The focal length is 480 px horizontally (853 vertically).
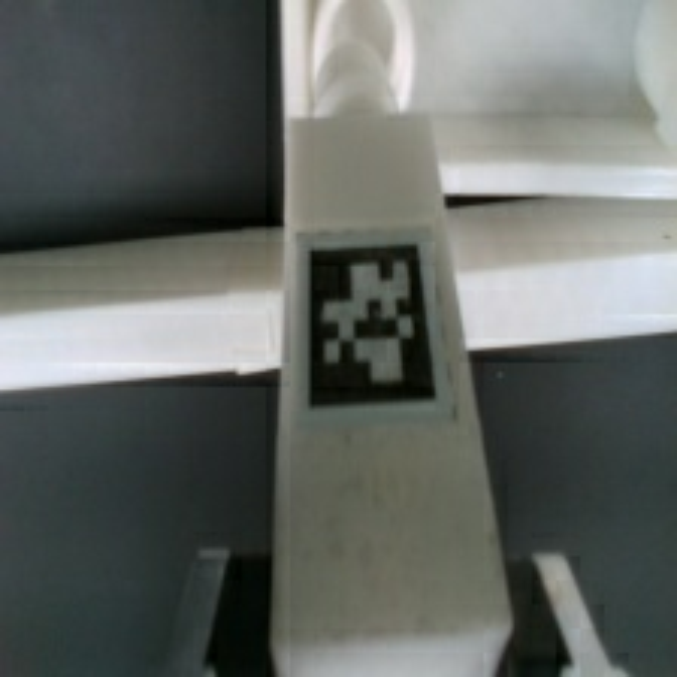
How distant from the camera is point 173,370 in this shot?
18.9cm

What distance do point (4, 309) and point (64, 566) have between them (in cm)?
12.3

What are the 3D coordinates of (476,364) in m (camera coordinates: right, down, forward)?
(0.063, 0.008, 0.226)

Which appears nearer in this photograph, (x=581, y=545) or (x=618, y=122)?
(x=618, y=122)

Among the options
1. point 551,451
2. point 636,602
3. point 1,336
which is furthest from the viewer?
point 636,602

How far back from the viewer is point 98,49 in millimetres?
180

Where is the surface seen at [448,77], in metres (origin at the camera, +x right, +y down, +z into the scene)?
(0.039, -0.053, 0.177)

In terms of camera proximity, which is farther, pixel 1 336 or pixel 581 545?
pixel 581 545

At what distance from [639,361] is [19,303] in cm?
26.7

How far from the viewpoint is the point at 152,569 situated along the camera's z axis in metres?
0.275

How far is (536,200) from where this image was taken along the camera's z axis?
194mm

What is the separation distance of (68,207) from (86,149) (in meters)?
0.019

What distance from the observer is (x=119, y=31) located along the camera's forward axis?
0.582 ft

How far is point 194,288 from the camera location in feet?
0.597

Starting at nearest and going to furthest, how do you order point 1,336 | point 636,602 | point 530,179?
1. point 530,179
2. point 1,336
3. point 636,602

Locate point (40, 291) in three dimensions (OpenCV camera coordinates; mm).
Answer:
(-120, -9, 189)

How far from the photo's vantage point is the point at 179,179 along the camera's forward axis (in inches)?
7.72

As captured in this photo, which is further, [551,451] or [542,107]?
[551,451]

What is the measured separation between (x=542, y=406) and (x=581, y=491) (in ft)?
0.139

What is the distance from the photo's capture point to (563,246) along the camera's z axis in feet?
0.582

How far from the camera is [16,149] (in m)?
0.193

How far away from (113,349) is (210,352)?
37 mm

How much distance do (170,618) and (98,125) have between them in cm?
17.4
